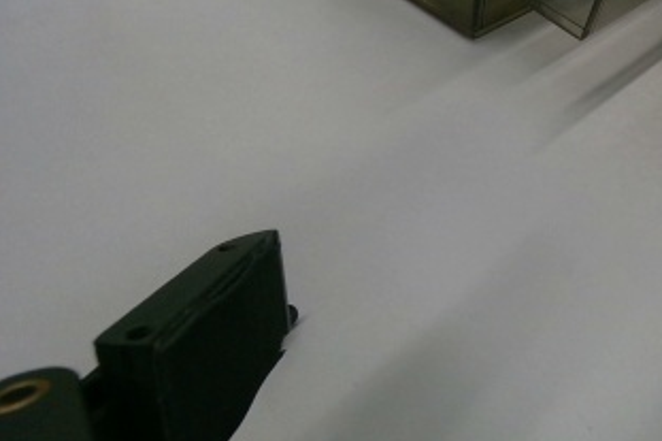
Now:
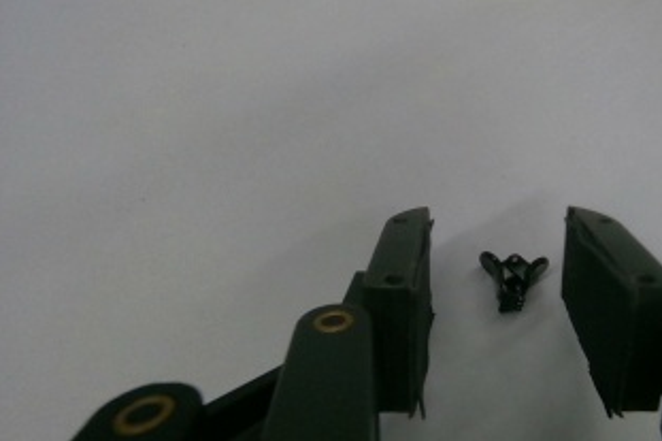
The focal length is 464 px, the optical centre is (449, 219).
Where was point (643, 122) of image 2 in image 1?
[379, 195]
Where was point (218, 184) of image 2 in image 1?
[27, 291]
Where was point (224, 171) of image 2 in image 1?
[34, 280]
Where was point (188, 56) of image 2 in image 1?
[7, 195]
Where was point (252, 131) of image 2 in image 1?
[63, 245]
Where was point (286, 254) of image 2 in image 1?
[86, 335]
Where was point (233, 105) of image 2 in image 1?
[47, 227]
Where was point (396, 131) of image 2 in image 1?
[188, 227]
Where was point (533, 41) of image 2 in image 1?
[299, 149]
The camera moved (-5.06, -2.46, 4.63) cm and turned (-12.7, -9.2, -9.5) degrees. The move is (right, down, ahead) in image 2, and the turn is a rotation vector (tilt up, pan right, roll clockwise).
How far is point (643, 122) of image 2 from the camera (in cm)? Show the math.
In image 1: (379, 195)
Lens distortion: small
Corrected for the turn = (379, 195) rotated by (12.7, 9.2, 9.5) degrees = (467, 85)
Disparity in x = 467 - 643 = -176 px
Pixels from centre = 467 - 449 = 18 px
Depth = (focal length * move right - pixels from centre * move ahead) / disparity = (464 * (-5.06) - 18 * 4.63) / (-176) = (-2347.84 - 83.34) / (-176) = -2431.18 / (-176) = 13.8 cm
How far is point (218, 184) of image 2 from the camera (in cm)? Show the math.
In image 1: (27, 291)
Lens distortion: small
Corrected for the turn = (27, 291) rotated by (12.7, 9.2, 9.5) degrees = (147, 128)
Disparity in x = 147 - 218 = -71 px
Pixels from centre = 147 - 449 = -302 px
Depth = (focal length * move right - pixels from centre * move ahead) / disparity = (464 * (-5.06) - (-302) * 4.63) / (-71) = (-2347.84 - (-1398.26)) / (-71) = -949.58 / (-71) = 13.4 cm
